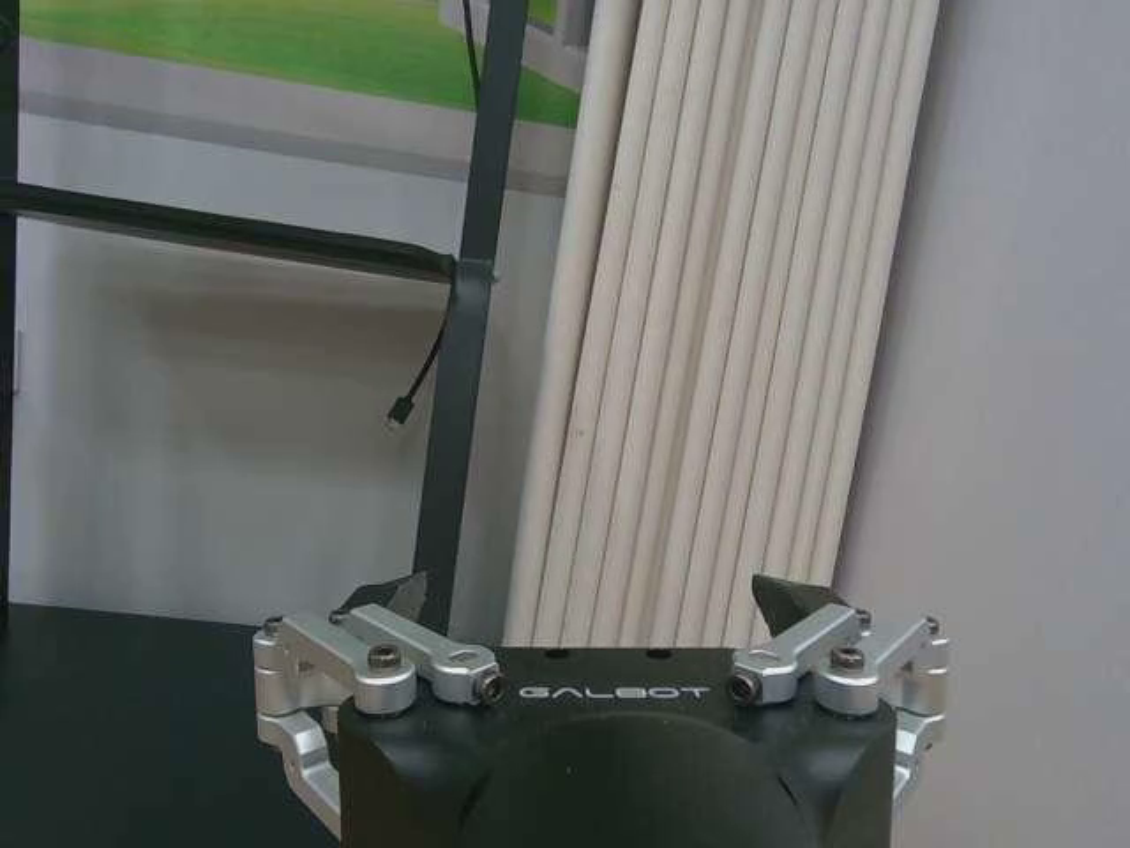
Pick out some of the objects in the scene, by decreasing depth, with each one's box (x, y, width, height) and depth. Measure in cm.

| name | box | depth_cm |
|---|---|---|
| green landscape picture | [21, 0, 558, 127] | 82.9 |
| beige folding curtain | [507, 0, 431, 645] | 73.6 |
| black metal frame | [0, 0, 528, 631] | 65.8 |

